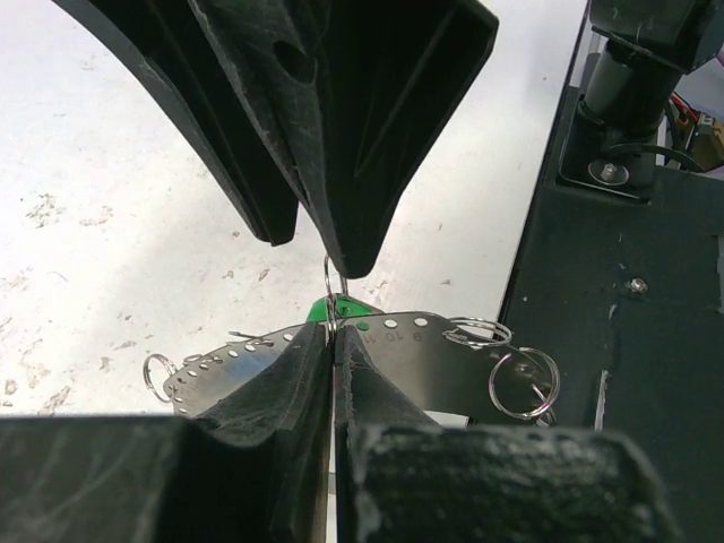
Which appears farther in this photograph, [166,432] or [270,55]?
[270,55]

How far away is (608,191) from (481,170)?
0.317 ft

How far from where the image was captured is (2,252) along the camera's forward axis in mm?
350

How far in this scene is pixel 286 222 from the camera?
170 mm

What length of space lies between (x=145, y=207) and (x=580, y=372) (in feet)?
1.083

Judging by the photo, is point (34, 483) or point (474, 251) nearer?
point (34, 483)

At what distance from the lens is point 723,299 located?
32.3cm

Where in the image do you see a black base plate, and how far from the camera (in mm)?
(664, 341), 305 mm

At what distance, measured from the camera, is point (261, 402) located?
0.276 ft

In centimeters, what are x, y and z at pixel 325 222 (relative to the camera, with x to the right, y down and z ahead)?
(-1.0, -1.3, 12.7)

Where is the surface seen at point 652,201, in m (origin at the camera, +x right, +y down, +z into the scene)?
(0.221, -0.053, 0.376)

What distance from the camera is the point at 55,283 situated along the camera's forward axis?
1.093 ft

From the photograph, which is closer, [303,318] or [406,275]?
[303,318]

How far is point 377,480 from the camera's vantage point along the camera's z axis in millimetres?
30

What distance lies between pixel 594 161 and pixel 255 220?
334 millimetres

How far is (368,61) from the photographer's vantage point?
0.371 feet

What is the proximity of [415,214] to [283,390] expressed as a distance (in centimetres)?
29.4

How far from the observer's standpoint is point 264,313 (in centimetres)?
31.8
